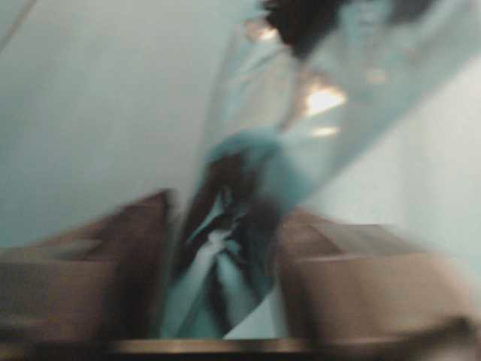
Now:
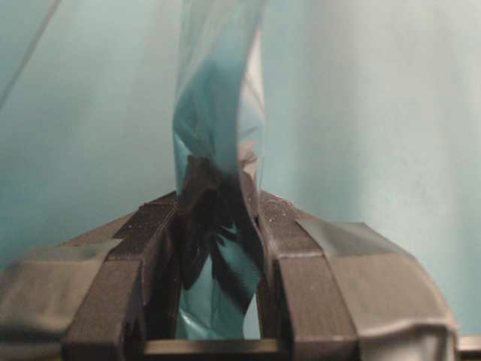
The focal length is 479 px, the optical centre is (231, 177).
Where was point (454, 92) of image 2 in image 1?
[413, 164]
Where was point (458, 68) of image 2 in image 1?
[418, 142]
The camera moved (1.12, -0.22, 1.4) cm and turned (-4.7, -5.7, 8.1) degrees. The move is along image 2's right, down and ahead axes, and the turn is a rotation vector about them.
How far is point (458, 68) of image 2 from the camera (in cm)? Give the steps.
Same point in image 1: (418, 142)
Lens distortion: small
With the camera's turn undone = (418, 142) rotated by (4.7, 5.7, -8.1) degrees = (468, 69)
Parallax in x = 468 - 458 = 10 px
Pixels from centre = 468 - 231 = 237 px
Depth = (focal length × move right - pixels from centre × move ahead) / parallax = (479 × 1.12 - 237 × 1.4) / 10 = (536.48 - 331.8) / 10 = 204.68 / 10 = 20.5 cm
